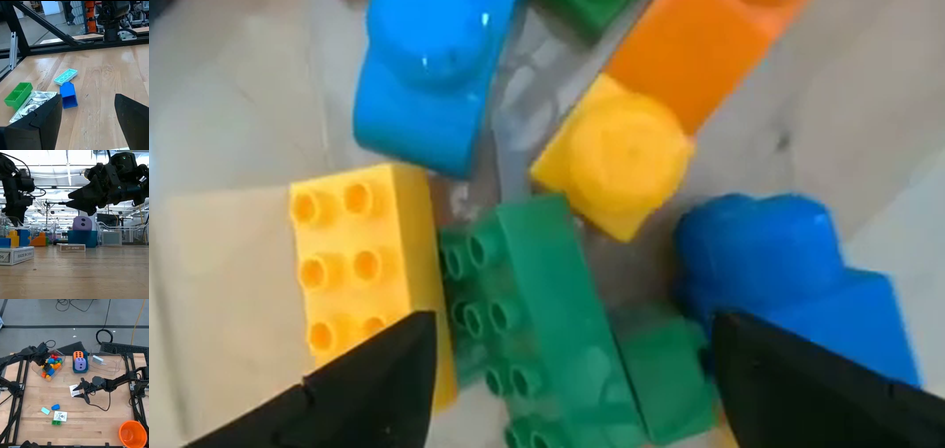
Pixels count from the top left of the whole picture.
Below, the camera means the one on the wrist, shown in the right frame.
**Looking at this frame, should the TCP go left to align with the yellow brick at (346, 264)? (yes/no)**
Yes

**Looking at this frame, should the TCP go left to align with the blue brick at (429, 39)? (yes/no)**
Yes

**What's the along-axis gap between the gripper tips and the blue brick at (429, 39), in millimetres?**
Around 38 mm

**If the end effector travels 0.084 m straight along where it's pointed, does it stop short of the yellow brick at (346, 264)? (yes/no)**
No

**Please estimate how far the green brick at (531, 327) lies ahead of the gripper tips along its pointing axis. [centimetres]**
Around 2.6 cm

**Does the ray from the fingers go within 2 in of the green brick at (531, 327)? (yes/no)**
Yes

